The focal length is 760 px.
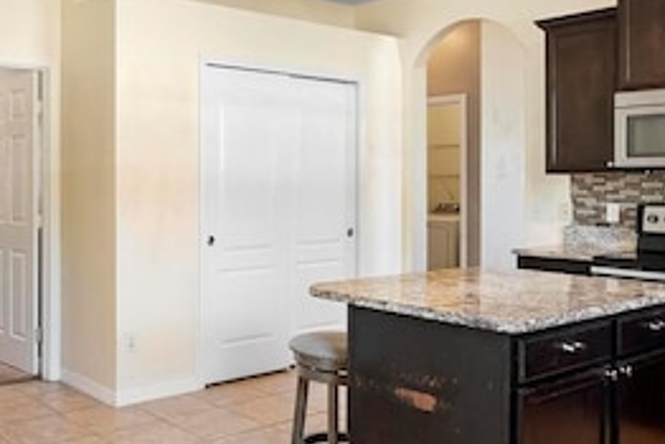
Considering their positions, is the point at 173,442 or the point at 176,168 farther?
the point at 176,168

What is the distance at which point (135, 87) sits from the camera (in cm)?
440

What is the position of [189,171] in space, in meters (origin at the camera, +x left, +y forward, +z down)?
(0.92, 4.73, -0.32)

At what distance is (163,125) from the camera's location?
4.57 metres

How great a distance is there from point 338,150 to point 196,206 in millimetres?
1369

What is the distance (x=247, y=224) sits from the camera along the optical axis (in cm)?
511

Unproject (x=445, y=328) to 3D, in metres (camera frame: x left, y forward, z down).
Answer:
(-0.33, 2.55, 0.33)

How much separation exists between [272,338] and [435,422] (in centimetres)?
288

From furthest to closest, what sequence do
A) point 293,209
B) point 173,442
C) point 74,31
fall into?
point 293,209 > point 74,31 > point 173,442

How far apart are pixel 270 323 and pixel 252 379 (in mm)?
400

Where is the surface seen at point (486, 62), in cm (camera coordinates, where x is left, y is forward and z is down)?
(-137, 755, -151)

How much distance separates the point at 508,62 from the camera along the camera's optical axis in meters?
7.46

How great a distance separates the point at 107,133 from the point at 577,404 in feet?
9.52

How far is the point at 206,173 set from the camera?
15.9 feet

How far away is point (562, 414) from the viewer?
2.64m

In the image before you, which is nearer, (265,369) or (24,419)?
(24,419)

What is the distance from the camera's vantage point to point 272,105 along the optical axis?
5.24m

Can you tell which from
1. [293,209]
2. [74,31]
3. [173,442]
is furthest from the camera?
[293,209]

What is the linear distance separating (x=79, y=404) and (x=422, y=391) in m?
2.54

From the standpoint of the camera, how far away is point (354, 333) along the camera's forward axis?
2.81 metres

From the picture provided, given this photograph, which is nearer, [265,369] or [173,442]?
[173,442]

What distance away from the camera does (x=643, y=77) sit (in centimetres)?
456

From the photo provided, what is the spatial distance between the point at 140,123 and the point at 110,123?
186mm
